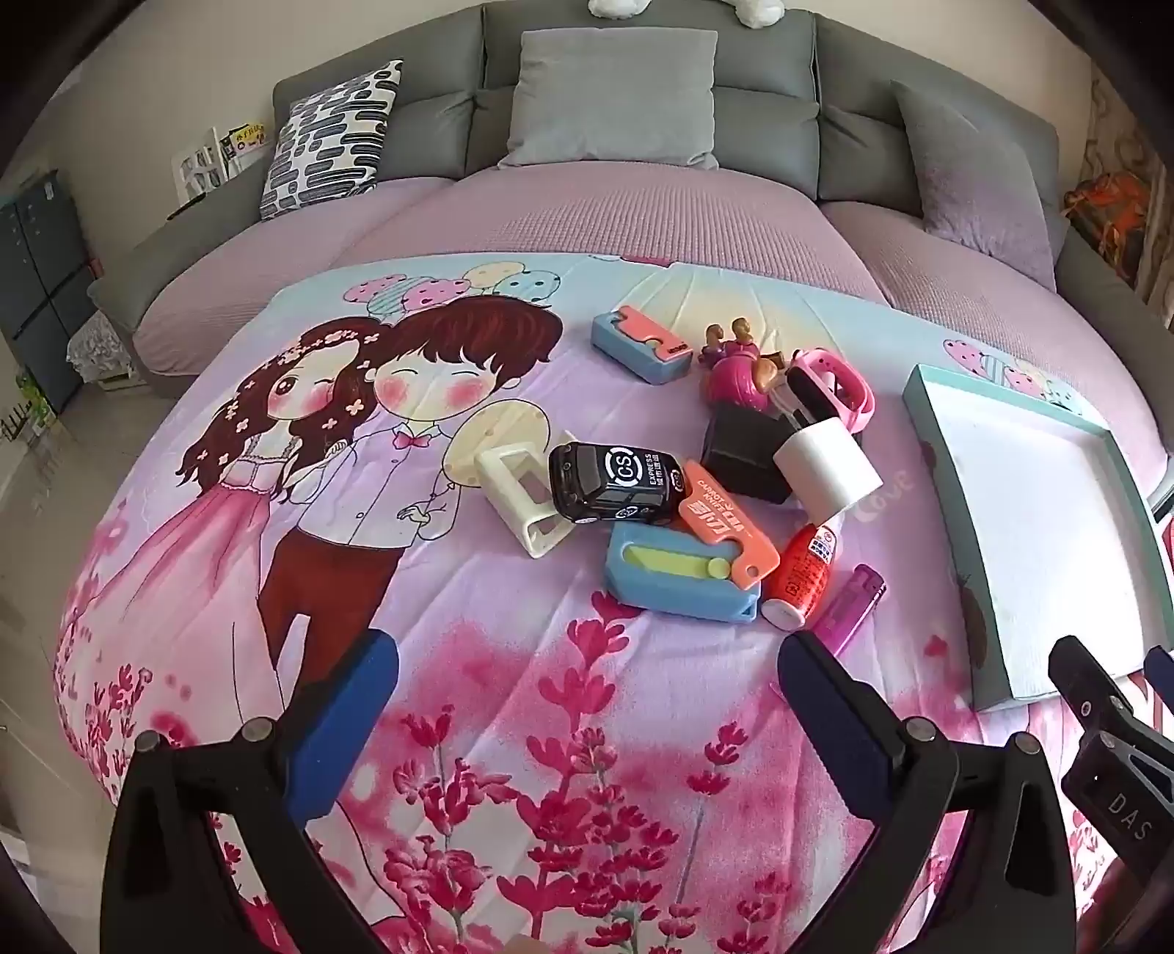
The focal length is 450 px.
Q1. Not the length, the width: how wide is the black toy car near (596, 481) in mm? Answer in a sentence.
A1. Measured across, the black toy car near (596, 481) comes to 33 millimetres.

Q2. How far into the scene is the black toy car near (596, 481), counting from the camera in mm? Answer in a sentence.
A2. The camera is separated from the black toy car near (596, 481) by 180 millimetres.

